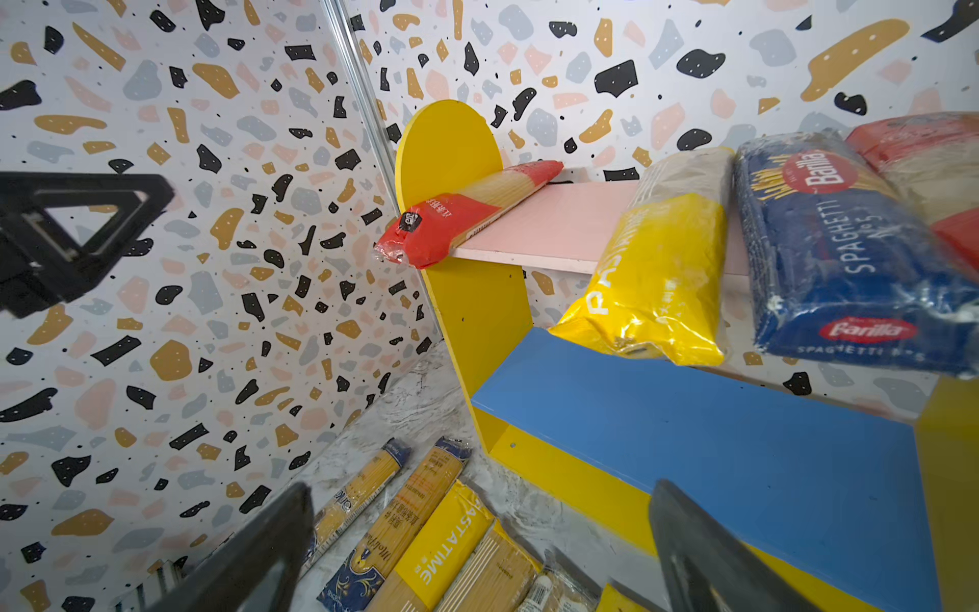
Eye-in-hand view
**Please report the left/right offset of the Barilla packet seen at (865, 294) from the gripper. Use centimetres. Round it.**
right 15 centimetres

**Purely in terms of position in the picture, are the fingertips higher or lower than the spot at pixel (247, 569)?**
higher

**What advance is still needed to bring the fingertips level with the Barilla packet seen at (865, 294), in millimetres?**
approximately 60 millimetres

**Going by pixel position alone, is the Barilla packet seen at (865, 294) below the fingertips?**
no

